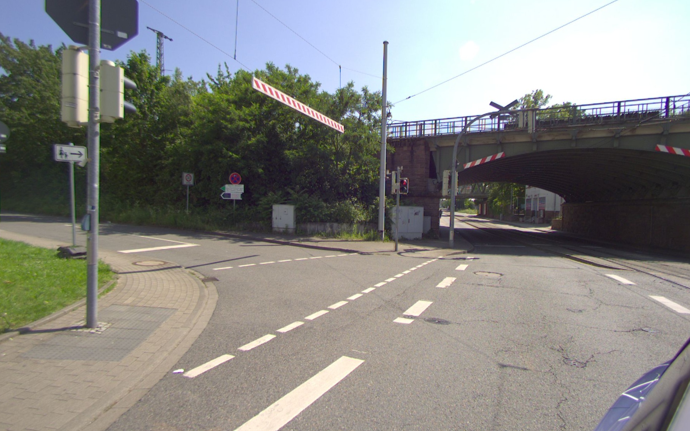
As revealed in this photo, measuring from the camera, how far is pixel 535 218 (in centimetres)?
5353

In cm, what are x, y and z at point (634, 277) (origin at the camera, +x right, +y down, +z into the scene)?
(725, 151, 934)

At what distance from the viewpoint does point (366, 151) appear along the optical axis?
2204 centimetres

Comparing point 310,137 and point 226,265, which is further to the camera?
point 310,137

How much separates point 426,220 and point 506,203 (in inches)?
2202

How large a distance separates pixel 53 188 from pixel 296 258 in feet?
92.0

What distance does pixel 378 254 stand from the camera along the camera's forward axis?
13.4 metres

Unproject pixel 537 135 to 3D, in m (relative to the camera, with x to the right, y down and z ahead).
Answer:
(9.82, -3.91, 18.88)

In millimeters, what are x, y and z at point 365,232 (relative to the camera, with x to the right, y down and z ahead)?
(1048, 842, 18700)

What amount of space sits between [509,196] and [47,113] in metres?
63.4

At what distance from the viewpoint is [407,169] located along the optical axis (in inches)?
882

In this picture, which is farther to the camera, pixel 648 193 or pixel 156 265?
pixel 648 193

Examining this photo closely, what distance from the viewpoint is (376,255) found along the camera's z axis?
1308 cm

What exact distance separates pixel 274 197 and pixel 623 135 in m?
16.9

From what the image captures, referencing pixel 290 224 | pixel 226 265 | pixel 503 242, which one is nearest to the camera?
pixel 226 265

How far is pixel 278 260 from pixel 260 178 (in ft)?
35.1

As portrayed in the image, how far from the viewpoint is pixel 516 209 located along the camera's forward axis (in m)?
66.8

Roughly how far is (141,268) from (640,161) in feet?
77.3

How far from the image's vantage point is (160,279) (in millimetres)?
7038

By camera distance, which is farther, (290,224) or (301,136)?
(301,136)

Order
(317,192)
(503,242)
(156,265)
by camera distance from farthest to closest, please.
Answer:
(503,242)
(317,192)
(156,265)

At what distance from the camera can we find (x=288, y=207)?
17434mm

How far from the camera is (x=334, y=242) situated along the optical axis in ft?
51.4
